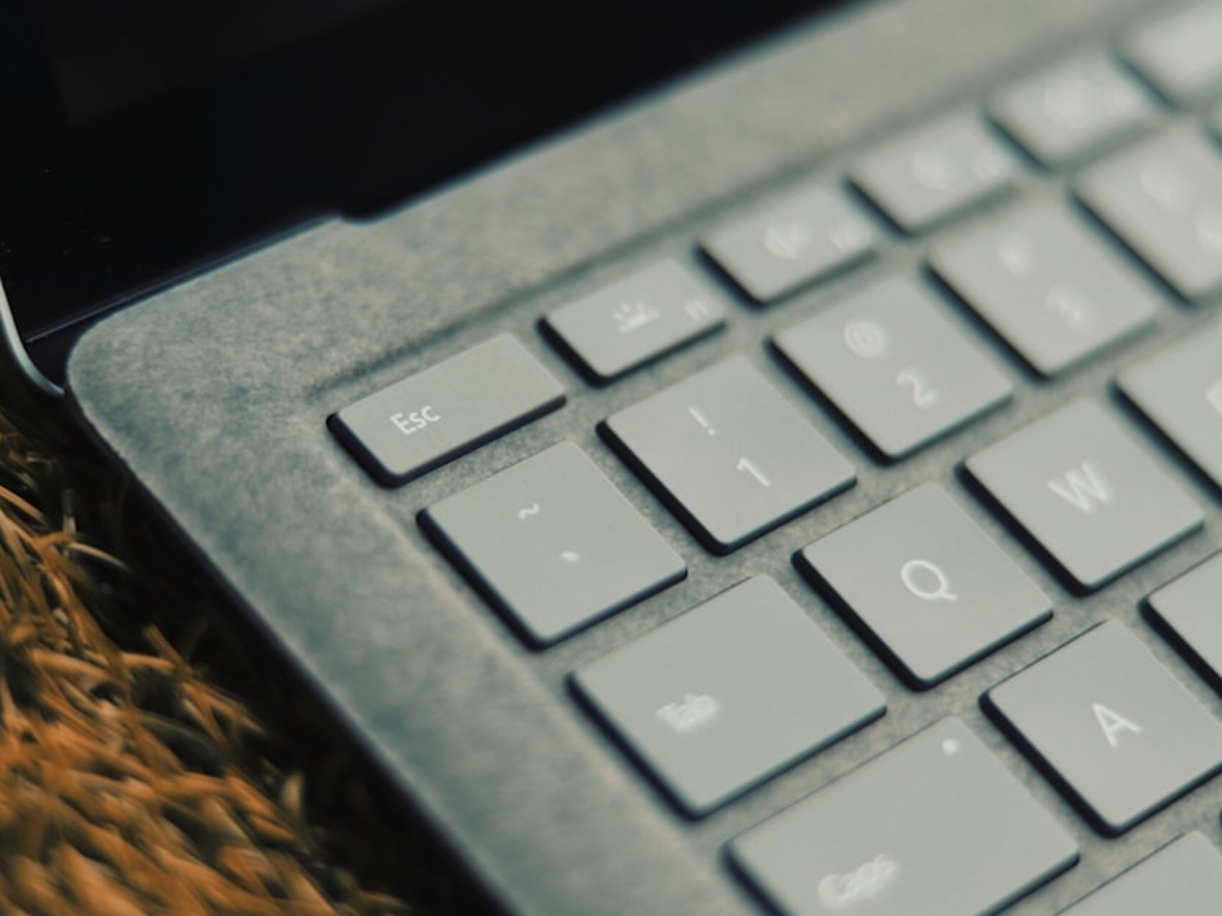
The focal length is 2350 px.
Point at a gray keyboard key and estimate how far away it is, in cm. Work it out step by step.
Position in the image: (729, 693)
Edge pixels: (599, 711), (862, 675)
Span in the image = sqrt((862 - 599)**2 + (711 - 675)**2) = 265 px
Real span ~ 2.1 cm
Depth = focal length * real span / span in the image = 2350 * 2.1 / 265 = 18.6 cm
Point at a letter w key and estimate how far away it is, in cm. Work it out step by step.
Position in the image: (1086, 492)
Edge pixels: (992, 445), (1181, 537)
Span in the image = sqrt((1181 - 992)**2 + (537 - 445)**2) = 210 px
Real span ~ 1.8 cm
Depth = focal length * real span / span in the image = 2350 * 1.8 / 210 = 20.1 cm
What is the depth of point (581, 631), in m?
0.186
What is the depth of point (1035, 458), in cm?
20.2
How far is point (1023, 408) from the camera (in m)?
0.208
